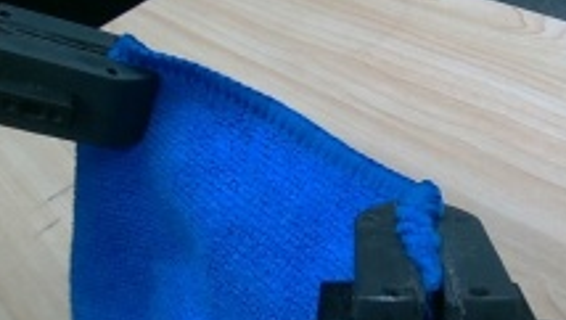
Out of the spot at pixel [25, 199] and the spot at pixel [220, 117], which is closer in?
The closer one is the spot at pixel [220, 117].
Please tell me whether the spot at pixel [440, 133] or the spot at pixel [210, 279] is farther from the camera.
Probably the spot at pixel [440, 133].
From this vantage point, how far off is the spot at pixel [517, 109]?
I'd estimate 30.4 cm.
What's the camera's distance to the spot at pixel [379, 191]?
The spot at pixel [379, 191] sits about 11.1 cm away.
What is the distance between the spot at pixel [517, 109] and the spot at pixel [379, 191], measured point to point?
Best guess: 22.4 cm.
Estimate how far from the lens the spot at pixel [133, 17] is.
The camera is 49.0 cm from the spot at pixel [133, 17].
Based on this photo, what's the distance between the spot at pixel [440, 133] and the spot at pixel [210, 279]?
The distance is about 20.1 cm.
